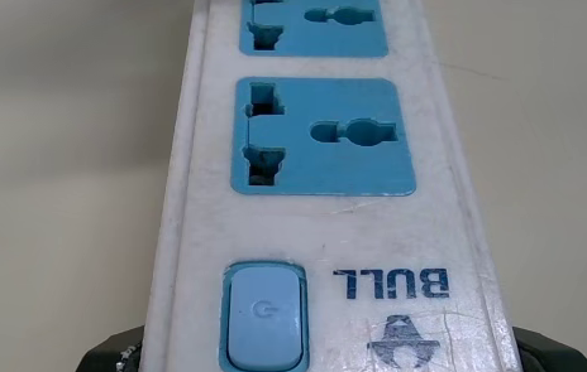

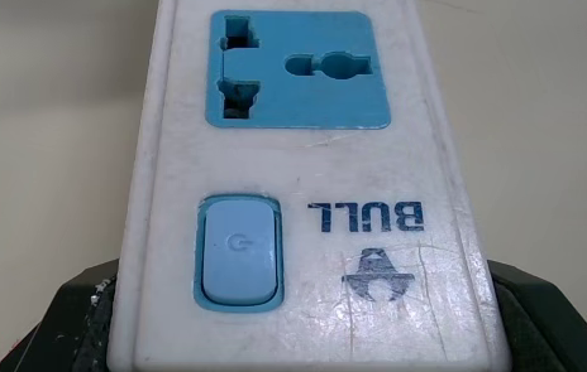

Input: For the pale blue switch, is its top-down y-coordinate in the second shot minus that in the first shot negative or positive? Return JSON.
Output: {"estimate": "negative"}
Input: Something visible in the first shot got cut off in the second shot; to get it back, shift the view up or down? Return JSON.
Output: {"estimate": "up"}
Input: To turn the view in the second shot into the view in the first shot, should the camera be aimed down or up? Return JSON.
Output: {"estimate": "up"}
